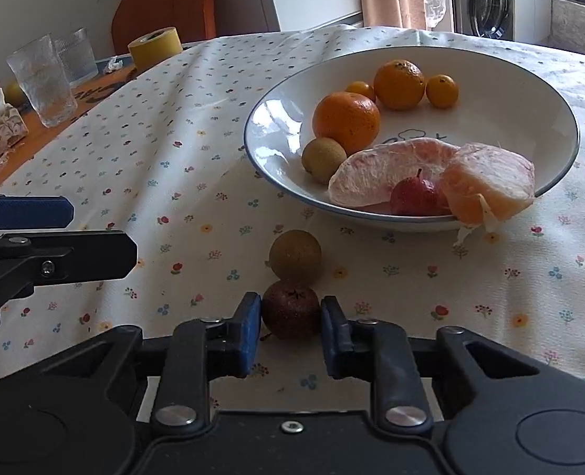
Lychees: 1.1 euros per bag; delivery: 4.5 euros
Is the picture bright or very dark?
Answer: Fairly bright
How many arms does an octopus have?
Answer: Eight
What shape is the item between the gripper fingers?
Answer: Round, like a ball
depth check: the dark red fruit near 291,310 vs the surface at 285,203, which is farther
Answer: the surface at 285,203
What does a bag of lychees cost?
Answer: 1.1 euros
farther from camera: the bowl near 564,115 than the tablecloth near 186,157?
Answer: no
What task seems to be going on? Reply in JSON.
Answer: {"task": "picking up a small round fruit from the table"}
